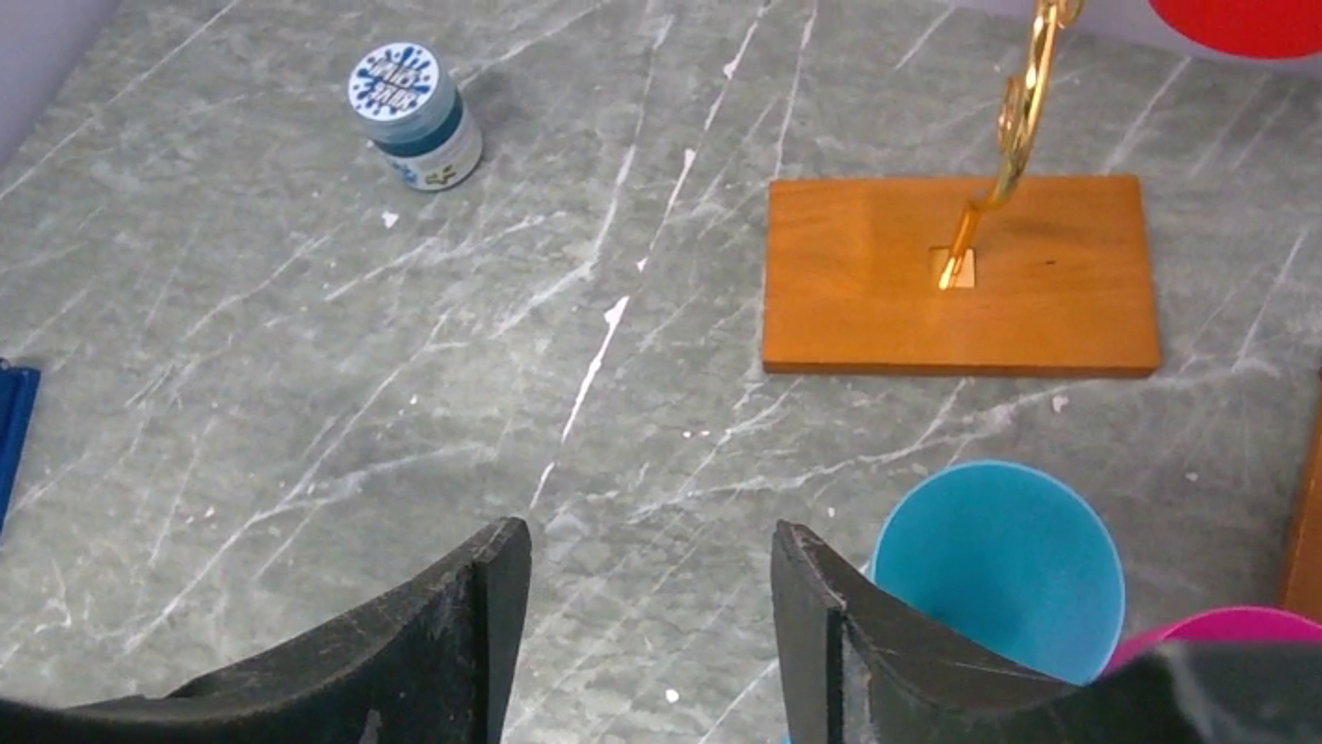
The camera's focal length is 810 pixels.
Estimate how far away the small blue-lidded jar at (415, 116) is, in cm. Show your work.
Actual size ≈ 6.1 cm
Endpoints: (372, 141), (458, 92)
Apparent size = sqrt((458 - 372)^2 + (141 - 92)^2) = 99 px
Distance from the camera = focal length * actual size / apparent size = 810 * 6.1 / 99 = 49.9 cm
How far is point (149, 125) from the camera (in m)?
0.600
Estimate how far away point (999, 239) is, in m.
0.459
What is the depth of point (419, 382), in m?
0.504
